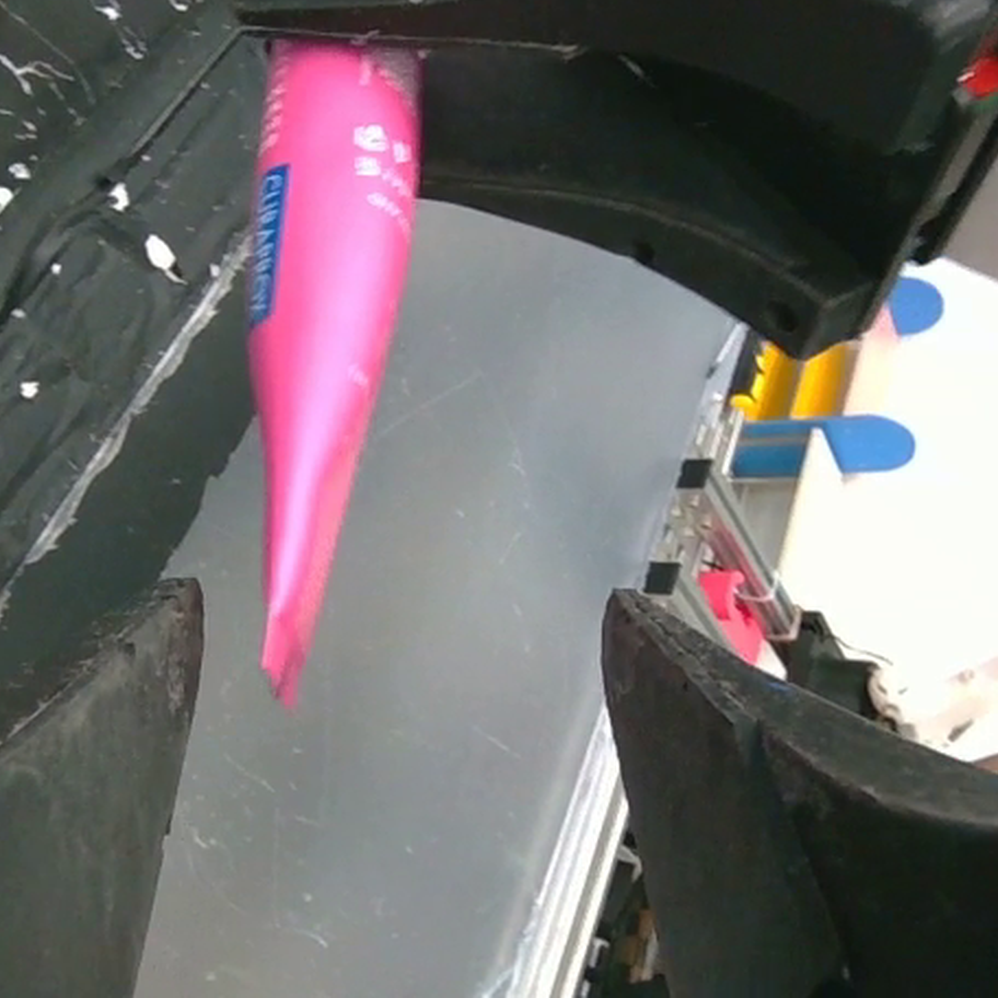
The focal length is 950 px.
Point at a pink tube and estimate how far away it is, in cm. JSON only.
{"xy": [329, 276], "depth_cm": 15.0}
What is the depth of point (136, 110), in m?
0.42
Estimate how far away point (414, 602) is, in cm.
55.2
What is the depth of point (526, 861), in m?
0.64
